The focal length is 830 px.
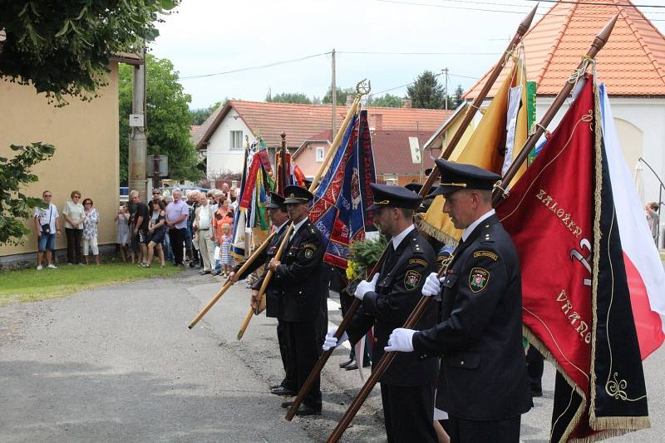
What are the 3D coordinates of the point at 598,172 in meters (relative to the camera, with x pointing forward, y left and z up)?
(4.64, -1.49, 0.27)

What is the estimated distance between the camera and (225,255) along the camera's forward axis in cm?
1695

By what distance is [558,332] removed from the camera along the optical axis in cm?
457

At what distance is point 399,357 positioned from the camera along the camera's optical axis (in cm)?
527

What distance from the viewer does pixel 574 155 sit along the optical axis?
4785mm

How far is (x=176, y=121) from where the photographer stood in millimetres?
52469

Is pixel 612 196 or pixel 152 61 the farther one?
pixel 152 61

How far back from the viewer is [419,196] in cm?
543

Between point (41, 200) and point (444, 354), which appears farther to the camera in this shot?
point (41, 200)

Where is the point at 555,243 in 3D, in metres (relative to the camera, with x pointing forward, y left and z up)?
(4.67, -1.26, -0.12)

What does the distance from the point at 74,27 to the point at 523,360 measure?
4366mm

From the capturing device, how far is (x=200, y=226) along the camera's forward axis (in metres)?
18.5

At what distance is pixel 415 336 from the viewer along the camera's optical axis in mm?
4254

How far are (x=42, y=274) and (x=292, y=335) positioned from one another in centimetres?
1181

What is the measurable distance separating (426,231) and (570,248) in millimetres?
1424

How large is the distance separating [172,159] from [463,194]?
5173 cm

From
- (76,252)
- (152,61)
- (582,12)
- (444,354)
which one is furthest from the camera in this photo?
(152,61)

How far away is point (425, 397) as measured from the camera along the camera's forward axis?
529 cm

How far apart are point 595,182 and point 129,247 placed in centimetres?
1811

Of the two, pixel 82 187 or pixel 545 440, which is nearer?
pixel 545 440

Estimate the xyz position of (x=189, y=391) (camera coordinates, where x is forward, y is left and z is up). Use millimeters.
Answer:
(8117, 1404, -1660)

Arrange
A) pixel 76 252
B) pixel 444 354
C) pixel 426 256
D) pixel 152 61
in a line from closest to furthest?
1. pixel 444 354
2. pixel 426 256
3. pixel 76 252
4. pixel 152 61

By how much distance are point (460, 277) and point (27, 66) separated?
5.11 m
